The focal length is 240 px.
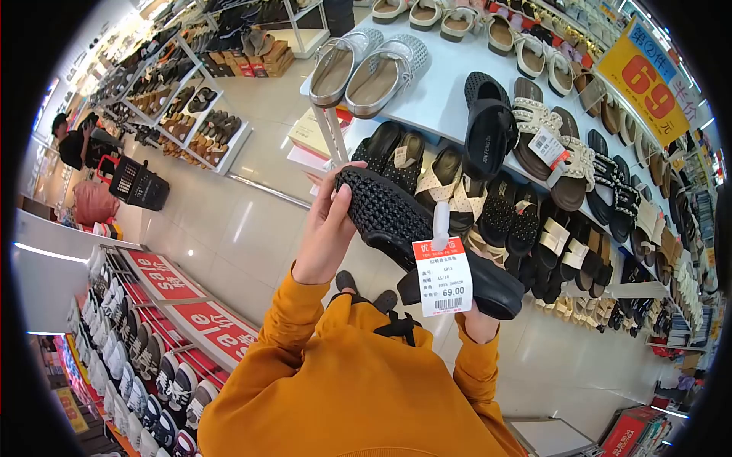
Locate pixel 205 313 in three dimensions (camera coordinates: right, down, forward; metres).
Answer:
(-1.013, 0.446, 1.091)

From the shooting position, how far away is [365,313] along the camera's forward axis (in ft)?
2.012

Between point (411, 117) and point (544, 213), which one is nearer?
point (411, 117)

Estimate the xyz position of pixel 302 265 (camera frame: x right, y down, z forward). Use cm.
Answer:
(-8.1, 3.1, 25.7)

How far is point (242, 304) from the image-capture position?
4.919 ft

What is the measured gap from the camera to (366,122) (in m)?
0.691

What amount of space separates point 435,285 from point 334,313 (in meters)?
0.467

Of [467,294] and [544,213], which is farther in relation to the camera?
[544,213]

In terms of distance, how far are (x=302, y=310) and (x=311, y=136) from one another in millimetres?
788

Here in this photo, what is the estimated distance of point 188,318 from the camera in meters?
0.889

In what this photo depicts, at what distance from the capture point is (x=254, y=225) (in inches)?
63.46

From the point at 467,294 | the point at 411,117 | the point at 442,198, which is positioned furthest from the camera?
the point at 442,198

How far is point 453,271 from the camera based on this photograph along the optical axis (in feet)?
0.608

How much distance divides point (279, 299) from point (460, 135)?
0.368 m

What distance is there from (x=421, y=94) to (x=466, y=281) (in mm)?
324

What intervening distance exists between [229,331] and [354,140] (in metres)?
1.164

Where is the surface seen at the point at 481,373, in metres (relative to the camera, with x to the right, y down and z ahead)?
(0.171, 0.215, 0.301)

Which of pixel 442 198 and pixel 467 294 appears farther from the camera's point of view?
pixel 442 198

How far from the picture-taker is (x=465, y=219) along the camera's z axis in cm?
60.7

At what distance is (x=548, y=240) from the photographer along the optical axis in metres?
0.552

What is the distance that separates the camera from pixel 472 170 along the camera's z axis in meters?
0.292

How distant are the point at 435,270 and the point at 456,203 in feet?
1.473

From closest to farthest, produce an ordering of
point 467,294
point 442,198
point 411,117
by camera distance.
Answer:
point 467,294 < point 411,117 < point 442,198
